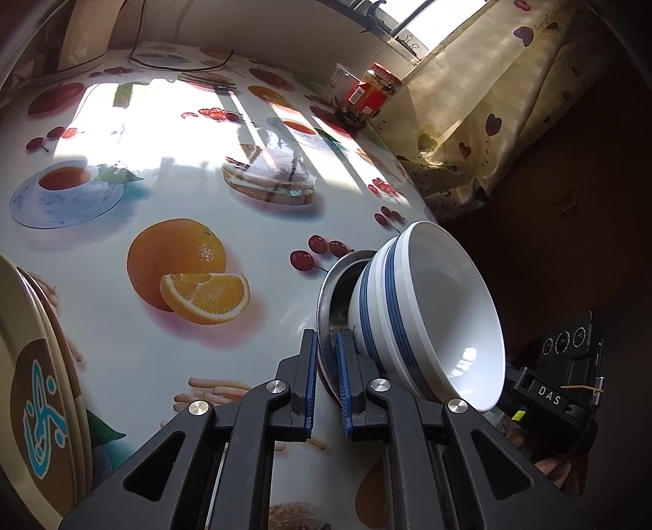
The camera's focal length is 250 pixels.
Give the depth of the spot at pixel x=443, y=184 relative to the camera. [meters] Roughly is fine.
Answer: about 0.62 m
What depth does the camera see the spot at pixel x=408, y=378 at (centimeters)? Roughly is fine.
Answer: about 9 cm
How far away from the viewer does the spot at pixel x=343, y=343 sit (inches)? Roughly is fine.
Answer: about 4 in
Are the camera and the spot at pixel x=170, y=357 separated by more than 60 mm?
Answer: yes
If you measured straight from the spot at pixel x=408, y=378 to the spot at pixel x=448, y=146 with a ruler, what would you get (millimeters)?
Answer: about 679 mm
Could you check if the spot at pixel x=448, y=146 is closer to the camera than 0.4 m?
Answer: no
